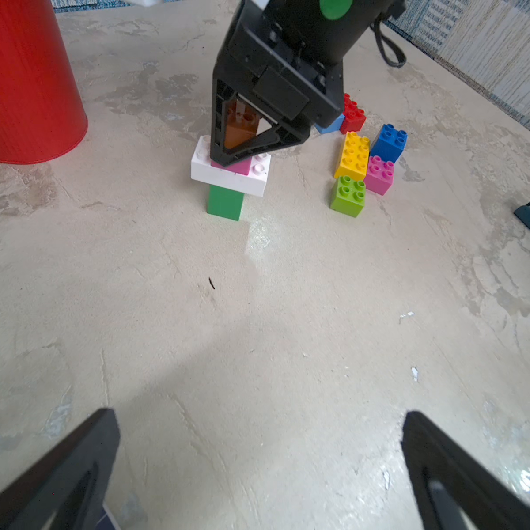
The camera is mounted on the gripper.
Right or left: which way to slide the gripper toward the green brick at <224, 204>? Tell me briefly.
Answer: Hmm, left.
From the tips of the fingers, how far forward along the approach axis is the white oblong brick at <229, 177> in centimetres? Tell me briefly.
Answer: Close to 18.8 centimeters.
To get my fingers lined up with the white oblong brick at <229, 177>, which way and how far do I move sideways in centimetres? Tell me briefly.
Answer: Roughly 3.1 centimeters to the left.
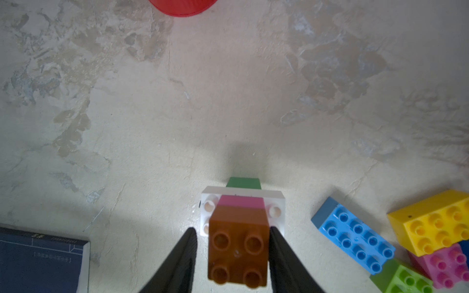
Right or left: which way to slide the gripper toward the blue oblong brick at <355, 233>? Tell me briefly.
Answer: Hmm, right.
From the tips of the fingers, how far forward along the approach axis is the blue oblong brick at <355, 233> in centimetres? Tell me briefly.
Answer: Close to 4.1 centimeters.
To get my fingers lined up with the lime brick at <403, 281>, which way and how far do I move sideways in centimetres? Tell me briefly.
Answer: Roughly 15.6 centimeters to the right.
